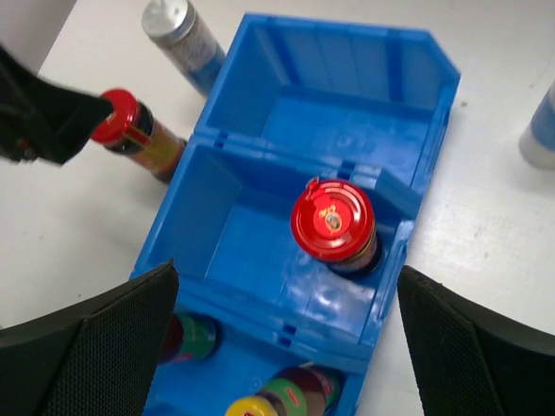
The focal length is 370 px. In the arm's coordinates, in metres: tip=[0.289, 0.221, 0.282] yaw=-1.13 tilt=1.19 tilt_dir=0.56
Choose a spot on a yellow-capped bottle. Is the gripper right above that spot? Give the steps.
Yellow-capped bottle: pixel (294, 400)
Spot straight below the gripper: (367, 314)
Offset right in the image ≈ -0.036 m
Offset up in the image ≈ -0.067 m
Image right, in the arm's axes = (cos(yaw), sin(yaw)) = (cos(-1.13), sin(-1.13)) = (0.427, -0.904)
Image up, in the arm's axes = (-sin(yaw), cos(yaw)) = (0.904, 0.427)
Move = offset right × image right + offset up × image up = -0.036 × (0.427, -0.904) + (-0.067) × (0.904, 0.427) = (-0.076, 0.004) m
New position = tip + move = (0.289, 0.221) + (-0.076, 0.004) = (0.213, 0.225) m
Length of the move = √((-0.076)² + 0.004²) = 0.076 m
Lined up (within 0.02 m)? 0.076 ≥ 0.02, so no
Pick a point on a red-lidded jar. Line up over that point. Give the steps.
Red-lidded jar: pixel (334, 230)
Spot straight below the gripper: (367, 314)
Offset right in the image ≈ -0.007 m
Offset up in the image ≈ 0.056 m
Image right, in the arm's axes = (cos(yaw), sin(yaw)) = (cos(-1.13), sin(-1.13)) = (0.427, -0.904)
Image up, in the arm's axes = (-sin(yaw), cos(yaw)) = (0.904, 0.427)
Move = offset right × image right + offset up × image up = -0.007 × (0.427, -0.904) + 0.056 × (0.904, 0.427) = (0.048, 0.030) m
New position = tip + move = (0.289, 0.221) + (0.048, 0.030) = (0.337, 0.251) m
Length of the move = √(0.048² + 0.030²) = 0.057 m
Lined up before moving (within 0.02 m)? 0.057 ≥ 0.02, so no
